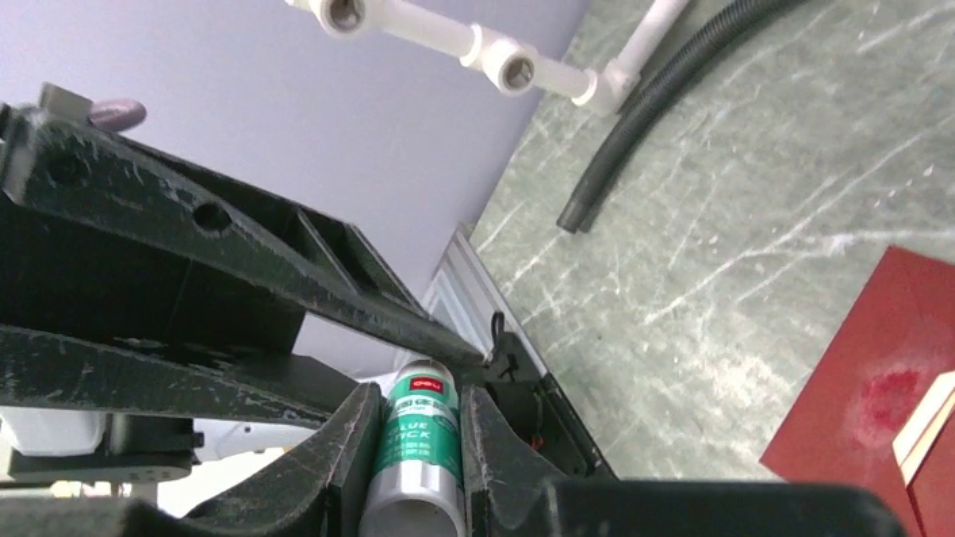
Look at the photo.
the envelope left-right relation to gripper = right
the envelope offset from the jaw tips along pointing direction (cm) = 13.6
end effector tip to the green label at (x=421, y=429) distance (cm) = 2.4
